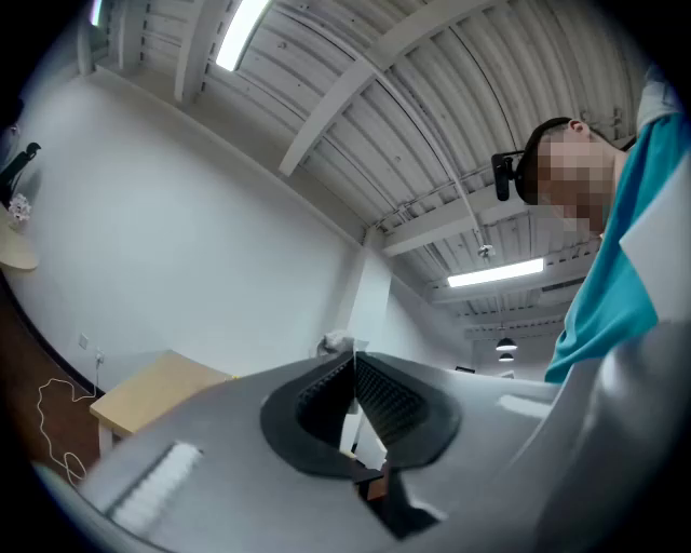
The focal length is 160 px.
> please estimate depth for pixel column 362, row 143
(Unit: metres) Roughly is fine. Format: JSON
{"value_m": 1.33}
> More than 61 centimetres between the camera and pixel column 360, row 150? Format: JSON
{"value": true}
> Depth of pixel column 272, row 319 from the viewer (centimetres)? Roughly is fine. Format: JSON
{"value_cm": 135}
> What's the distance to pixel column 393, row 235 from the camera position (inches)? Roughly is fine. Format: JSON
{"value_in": 83}
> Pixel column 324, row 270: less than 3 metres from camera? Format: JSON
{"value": true}
